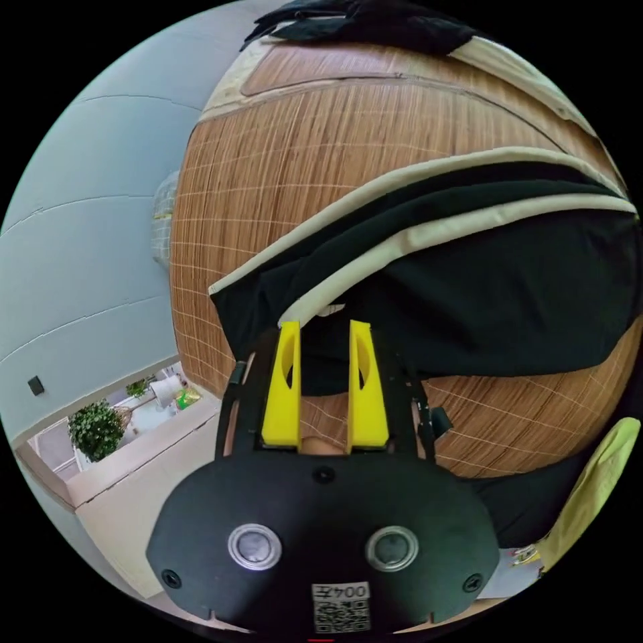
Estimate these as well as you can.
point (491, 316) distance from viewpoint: 18.7cm.
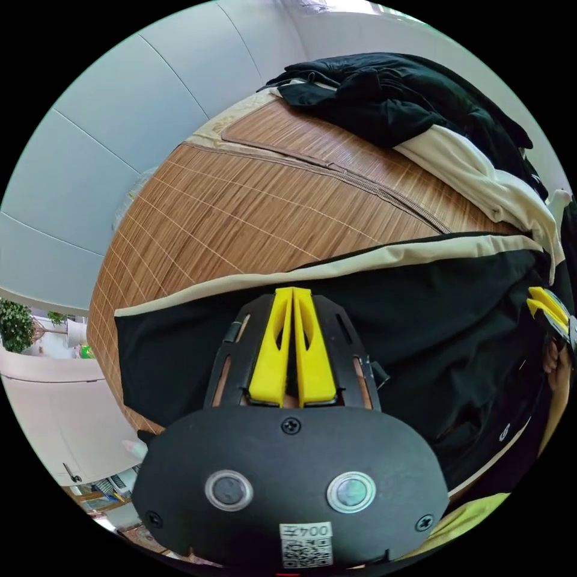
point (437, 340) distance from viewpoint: 16.1cm.
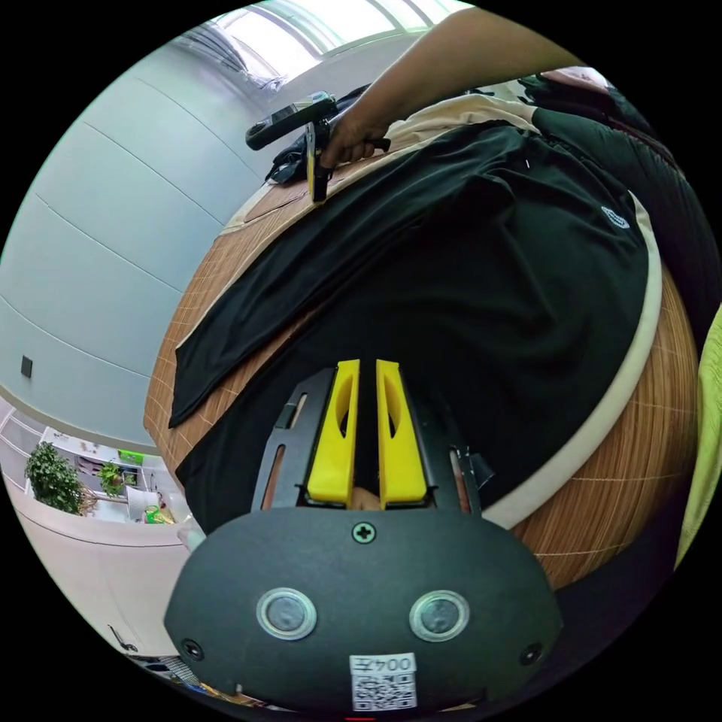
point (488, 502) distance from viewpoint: 13.0cm.
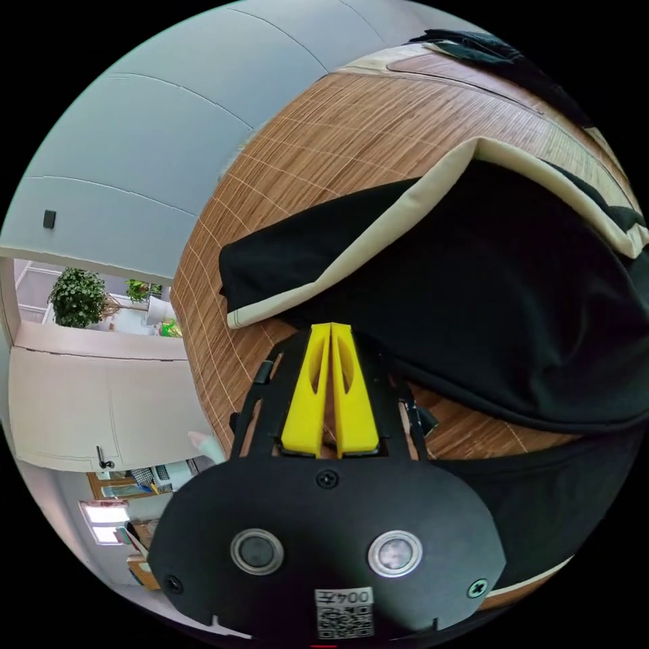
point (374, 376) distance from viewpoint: 8.5cm.
